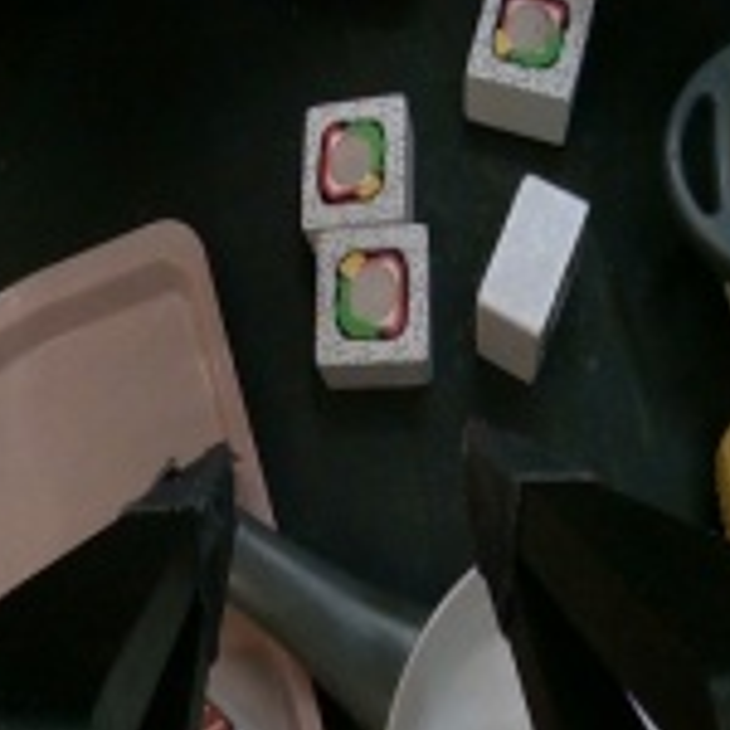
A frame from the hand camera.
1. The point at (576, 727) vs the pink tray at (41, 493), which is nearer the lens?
The closer one is the point at (576, 727).
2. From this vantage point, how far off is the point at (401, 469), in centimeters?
Its depth is about 26.4 cm.
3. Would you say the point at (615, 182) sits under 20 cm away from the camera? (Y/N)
N.
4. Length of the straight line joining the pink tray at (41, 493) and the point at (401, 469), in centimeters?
Roughly 13.5 cm.
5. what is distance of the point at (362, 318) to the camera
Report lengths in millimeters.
The depth is 256 mm.
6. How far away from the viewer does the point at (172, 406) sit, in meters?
Roughly 0.281 m.
